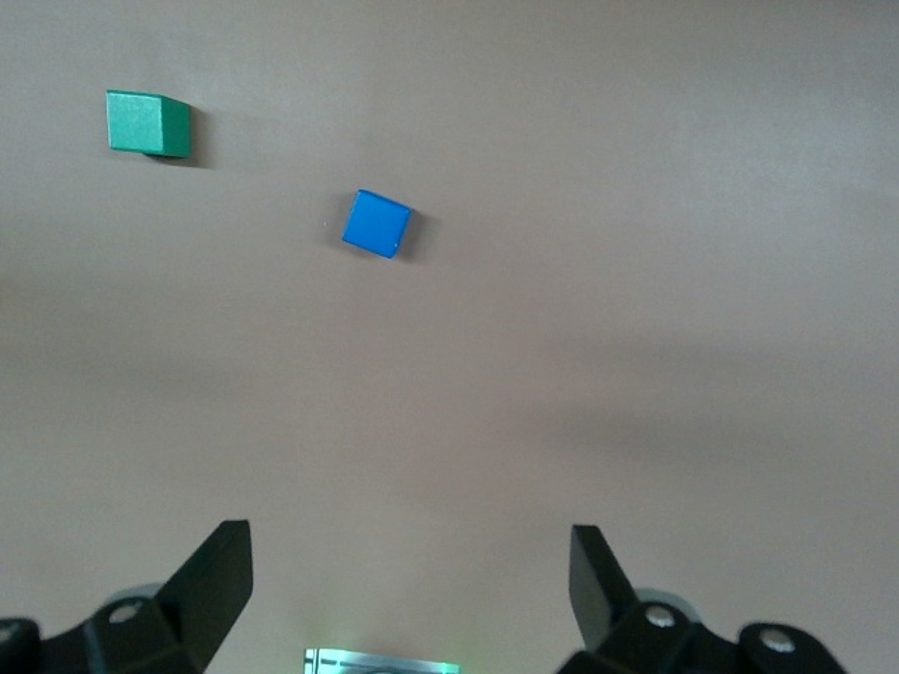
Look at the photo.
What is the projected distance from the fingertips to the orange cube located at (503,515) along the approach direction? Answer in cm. No orange cube in this image.
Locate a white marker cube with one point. Not visible.
Along the gripper's axis, how far is the blue cube located at (377,226) ahead of the jaws? Answer in cm. 35.8 cm.
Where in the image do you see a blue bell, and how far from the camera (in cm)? Blue bell not visible.
